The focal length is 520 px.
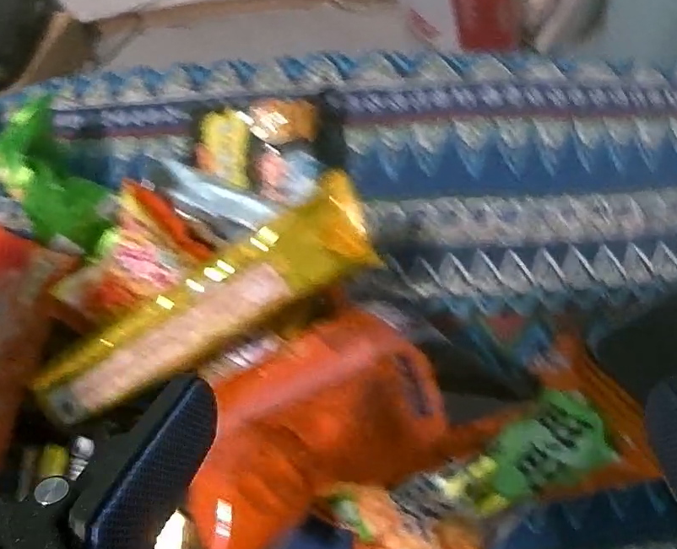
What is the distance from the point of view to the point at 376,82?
0.965ft

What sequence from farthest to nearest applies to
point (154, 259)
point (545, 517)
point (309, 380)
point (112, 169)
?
point (112, 169) → point (154, 259) → point (545, 517) → point (309, 380)

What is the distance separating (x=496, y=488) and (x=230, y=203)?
174mm

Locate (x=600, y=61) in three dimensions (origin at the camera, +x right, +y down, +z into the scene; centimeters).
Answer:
(15.7, -13.1, 27.1)

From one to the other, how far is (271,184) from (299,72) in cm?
8.7

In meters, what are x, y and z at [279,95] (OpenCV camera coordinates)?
(-0.038, -0.107, 0.301)

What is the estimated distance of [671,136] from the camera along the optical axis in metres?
0.259

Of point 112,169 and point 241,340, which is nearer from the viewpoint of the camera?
point 241,340

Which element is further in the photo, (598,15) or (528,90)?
(598,15)

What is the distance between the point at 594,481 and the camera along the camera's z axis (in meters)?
0.190

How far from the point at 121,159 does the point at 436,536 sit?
11.12 inches

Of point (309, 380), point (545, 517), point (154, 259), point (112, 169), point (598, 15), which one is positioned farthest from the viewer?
point (598, 15)

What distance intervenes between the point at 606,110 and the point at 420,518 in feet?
0.802

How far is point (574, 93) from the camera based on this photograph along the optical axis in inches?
10.62

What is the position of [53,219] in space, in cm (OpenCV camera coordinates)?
(-16.3, -2.7, 26.2)

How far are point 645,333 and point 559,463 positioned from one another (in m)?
0.095

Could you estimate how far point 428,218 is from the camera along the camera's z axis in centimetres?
27.9

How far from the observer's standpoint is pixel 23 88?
1.132 ft

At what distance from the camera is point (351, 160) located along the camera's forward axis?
0.293m

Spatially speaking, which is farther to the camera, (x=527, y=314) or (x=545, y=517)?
(x=527, y=314)

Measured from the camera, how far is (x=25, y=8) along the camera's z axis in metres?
0.739

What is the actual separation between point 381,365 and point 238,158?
14.3cm

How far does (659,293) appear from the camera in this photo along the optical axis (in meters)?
0.239
